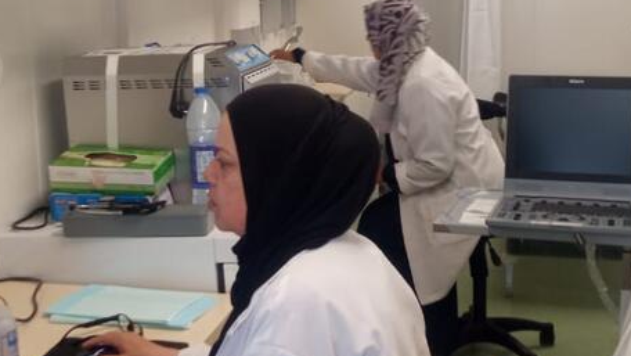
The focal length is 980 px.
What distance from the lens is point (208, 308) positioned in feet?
6.69

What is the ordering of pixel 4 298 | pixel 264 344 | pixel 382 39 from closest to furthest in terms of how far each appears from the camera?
pixel 264 344 → pixel 4 298 → pixel 382 39

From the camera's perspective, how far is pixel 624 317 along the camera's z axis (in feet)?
8.69

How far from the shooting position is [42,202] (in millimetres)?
2410

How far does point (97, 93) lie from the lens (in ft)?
7.79

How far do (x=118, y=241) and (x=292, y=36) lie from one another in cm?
240

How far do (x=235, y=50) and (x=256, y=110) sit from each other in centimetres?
104

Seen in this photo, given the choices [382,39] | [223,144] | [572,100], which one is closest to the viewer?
[223,144]

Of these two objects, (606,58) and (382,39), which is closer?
(382,39)

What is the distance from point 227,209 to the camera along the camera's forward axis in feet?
4.95

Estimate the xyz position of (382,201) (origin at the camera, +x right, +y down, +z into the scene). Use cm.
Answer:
(23, 8, 339)

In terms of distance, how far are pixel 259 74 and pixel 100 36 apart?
0.50m

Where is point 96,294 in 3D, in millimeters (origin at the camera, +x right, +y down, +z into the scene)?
(-466, 247, 2100)

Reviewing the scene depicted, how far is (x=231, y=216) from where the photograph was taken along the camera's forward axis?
151 cm

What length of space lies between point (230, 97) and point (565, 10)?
2920 mm

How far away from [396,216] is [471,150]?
13.4 inches

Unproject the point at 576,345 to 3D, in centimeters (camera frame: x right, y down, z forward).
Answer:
(98, 63, 365)

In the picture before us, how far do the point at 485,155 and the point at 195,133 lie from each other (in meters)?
1.28

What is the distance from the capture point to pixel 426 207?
3.21 m

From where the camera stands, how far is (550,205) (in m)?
2.53

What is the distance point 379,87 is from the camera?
3.25m

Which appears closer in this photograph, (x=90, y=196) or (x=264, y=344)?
(x=264, y=344)

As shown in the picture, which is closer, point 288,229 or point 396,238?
point 288,229
